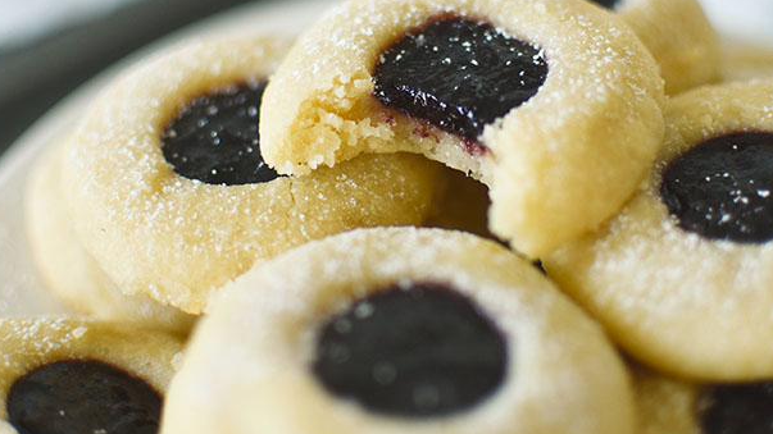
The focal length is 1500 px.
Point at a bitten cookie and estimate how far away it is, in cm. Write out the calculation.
Pixel: (477, 97)
Edges: (281, 67), (662, 128)
Size in the image = sqrt((662 - 281)^2 + (128 - 67)^2) = 386 px
Physical size: about 5.0 cm
Depth = focal length * physical size / size in the image = 1500 * 5.0 / 386 = 19.4 cm
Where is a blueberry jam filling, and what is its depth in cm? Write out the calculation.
Pixel: (412, 352)
Edges: (317, 352), (504, 352)
Size in the image = 504 - 317 = 187 px
Physical size: about 2.1 cm
Depth = focal length * physical size / size in the image = 1500 * 2.1 / 187 = 16.8 cm
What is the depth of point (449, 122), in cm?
19.4
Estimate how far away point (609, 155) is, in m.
0.19
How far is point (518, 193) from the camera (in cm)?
18.2
